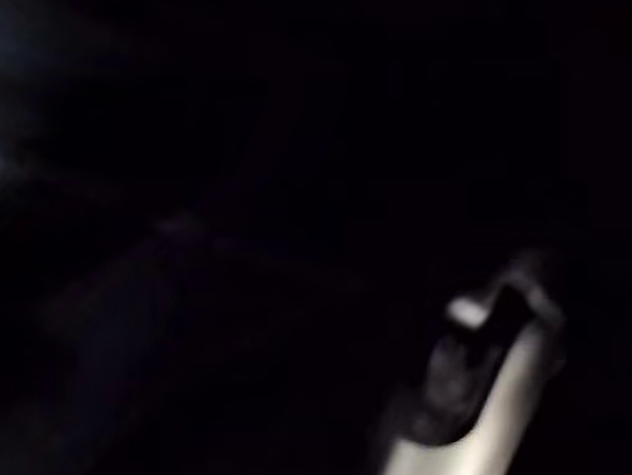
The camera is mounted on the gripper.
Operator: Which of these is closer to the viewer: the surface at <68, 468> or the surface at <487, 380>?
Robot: the surface at <68, 468>
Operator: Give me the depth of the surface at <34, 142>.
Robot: around 9.1 cm
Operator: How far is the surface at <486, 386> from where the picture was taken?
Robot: around 11.6 cm
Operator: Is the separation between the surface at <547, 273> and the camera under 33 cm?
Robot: yes
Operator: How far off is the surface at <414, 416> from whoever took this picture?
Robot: around 12.1 cm
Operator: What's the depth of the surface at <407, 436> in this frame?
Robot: around 11.9 cm
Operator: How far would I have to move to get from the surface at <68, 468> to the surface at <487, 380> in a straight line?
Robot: around 11.3 cm
